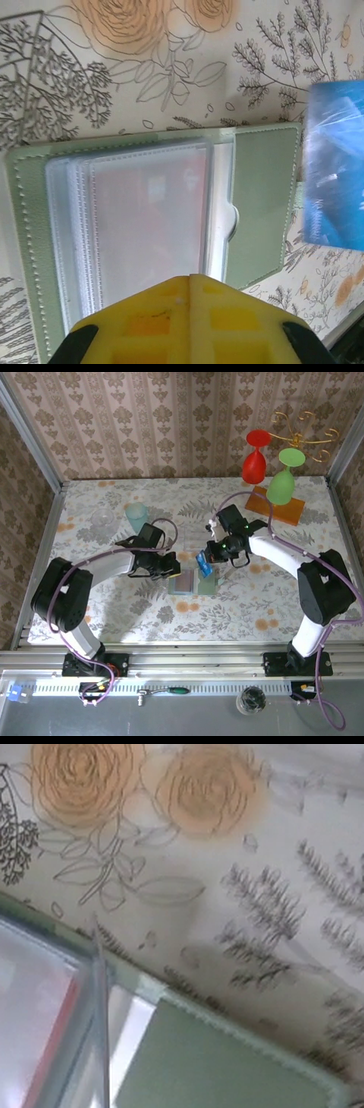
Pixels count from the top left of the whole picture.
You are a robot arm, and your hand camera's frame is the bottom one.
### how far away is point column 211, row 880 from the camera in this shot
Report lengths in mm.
About 168 millimeters from the camera.

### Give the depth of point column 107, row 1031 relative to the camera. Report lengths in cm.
Looks like 17.4 centimeters.

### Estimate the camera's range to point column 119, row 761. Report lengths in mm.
Around 176 millimeters.

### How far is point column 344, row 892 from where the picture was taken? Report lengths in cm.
Maybe 15.7 centimeters.

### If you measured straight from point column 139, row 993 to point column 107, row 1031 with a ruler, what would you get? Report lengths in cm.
About 1.6 centimeters.

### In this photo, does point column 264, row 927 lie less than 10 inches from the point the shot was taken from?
Yes.

